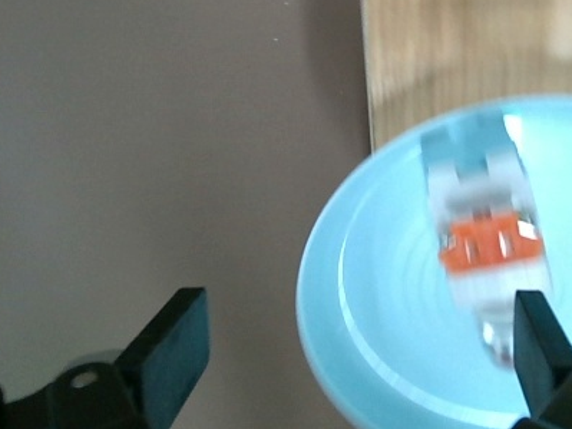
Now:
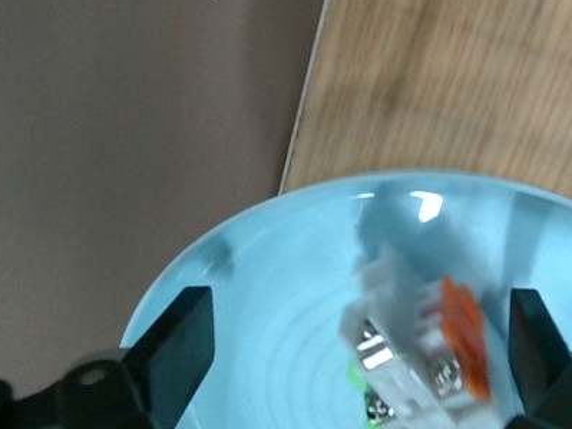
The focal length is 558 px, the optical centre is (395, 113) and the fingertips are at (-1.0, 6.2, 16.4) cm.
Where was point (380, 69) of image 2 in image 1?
[415, 51]
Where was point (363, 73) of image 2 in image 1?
[405, 58]
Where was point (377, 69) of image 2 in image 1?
[413, 52]
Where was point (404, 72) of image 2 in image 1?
[433, 48]
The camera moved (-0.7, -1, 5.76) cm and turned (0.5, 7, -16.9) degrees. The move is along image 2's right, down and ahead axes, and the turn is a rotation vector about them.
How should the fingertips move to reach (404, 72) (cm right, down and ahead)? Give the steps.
Same point in image 1: (433, 48)
Lens distortion: small
Without the rotation = (433, 48) rotated by (-0.5, -7, 16.9) degrees = (382, 57)
Disparity in x = 382 - 404 = -22 px
Pixels from centre = 382 - 395 = -13 px
Depth = (focal length · move right - pixels from centre · move ahead) / disparity = (558 · (-0.7) - (-13) · 5.76) / (-22) = (-390.6 - (-74.88)) / (-22) = -315.72 / (-22) = 14.4 cm
Right of the camera = (x - centre x) · depth / focal length = (404 - 395) · 14.4 / 558 = 0.2 cm
Down from the camera = (y - centre y) · depth / focal length = (72 - 113) · 14.4 / 558 = -1.1 cm
From the fingertips = (right, down, depth) - fingertips = (0.2, -1.1, 14.4) - (-1.0, 6.2, 16.4) = (1.2, -7.3, -2.0) cm
Would closing now pinch that exact spot? no
